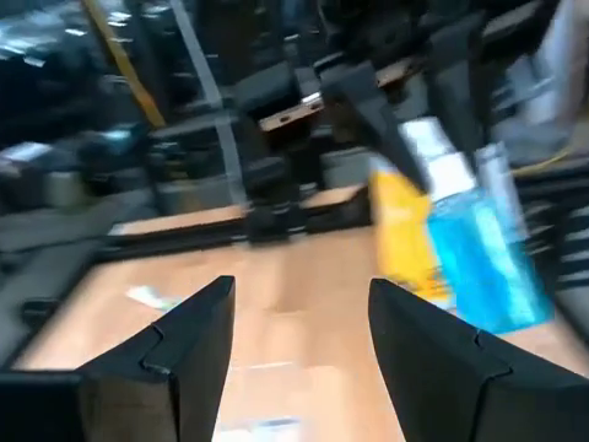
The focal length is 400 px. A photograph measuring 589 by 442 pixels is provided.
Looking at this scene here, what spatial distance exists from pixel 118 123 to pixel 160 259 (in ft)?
9.210

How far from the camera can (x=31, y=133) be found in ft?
11.187

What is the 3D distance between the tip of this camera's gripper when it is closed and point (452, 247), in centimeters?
11.6

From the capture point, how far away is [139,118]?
122.22 inches

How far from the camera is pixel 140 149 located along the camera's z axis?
222.3 cm

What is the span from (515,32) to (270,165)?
47.3 cm

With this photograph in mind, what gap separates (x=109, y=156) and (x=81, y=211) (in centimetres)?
181.6

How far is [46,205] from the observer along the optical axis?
3712 mm

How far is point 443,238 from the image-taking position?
0.200 metres

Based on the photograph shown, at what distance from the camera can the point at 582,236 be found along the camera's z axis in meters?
0.697

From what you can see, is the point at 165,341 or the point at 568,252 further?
the point at 568,252

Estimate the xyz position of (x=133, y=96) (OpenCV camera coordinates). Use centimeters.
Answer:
(-127.3, -98.0, 303.3)

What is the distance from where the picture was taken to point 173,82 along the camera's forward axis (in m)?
3.046

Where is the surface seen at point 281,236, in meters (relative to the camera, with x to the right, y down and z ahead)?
(-0.025, 0.028, 0.731)

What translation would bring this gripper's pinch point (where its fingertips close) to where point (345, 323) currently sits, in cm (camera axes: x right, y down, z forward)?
(6.3, 11.3, 41.0)

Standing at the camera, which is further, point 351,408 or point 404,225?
point 404,225

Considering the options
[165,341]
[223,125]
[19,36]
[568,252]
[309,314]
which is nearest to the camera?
[165,341]

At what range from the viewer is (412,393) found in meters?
0.082

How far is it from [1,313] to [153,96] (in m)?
1.870

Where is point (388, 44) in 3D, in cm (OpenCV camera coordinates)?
(5.4, -10.3, 23.6)

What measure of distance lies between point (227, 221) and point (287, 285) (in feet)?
0.865

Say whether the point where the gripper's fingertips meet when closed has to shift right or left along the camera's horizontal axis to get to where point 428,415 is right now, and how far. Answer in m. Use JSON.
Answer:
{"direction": "right", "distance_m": 0.024}

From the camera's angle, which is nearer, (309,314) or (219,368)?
(219,368)

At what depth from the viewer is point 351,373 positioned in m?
0.449

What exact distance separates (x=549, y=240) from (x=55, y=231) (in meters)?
3.639

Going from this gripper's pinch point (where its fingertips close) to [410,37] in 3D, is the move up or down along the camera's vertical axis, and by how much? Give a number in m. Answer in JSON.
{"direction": "up", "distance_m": 0.126}

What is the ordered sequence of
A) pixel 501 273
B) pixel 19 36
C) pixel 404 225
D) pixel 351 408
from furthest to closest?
pixel 19 36
pixel 404 225
pixel 351 408
pixel 501 273
